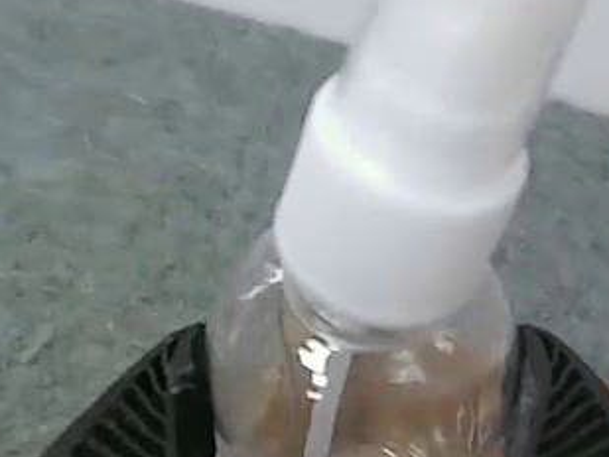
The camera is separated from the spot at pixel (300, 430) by 11.8 centimeters.
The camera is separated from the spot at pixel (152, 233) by 44.1 centimeters.
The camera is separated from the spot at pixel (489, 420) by 12.0 centimeters.
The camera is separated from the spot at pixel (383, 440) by 11.8 centimeters.
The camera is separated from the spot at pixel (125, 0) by 54.1 centimeters.
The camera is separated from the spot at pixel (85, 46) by 51.7 centimeters.
